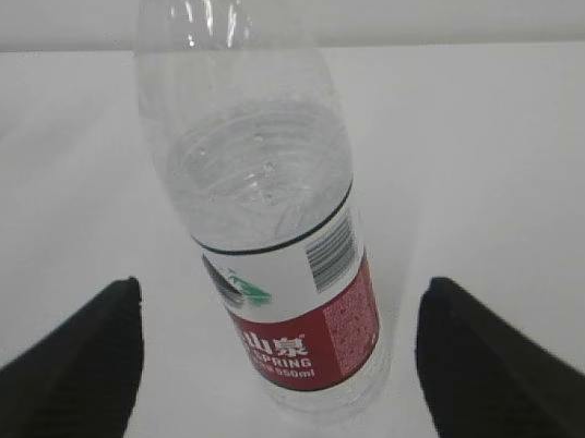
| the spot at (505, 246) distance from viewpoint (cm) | 30.1 |
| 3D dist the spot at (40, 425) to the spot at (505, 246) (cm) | 27.3 |
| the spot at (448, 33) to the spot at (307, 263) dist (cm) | 36.4 |
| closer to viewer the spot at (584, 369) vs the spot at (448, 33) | spot at (584, 369) |
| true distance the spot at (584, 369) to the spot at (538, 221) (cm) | 9.1 |
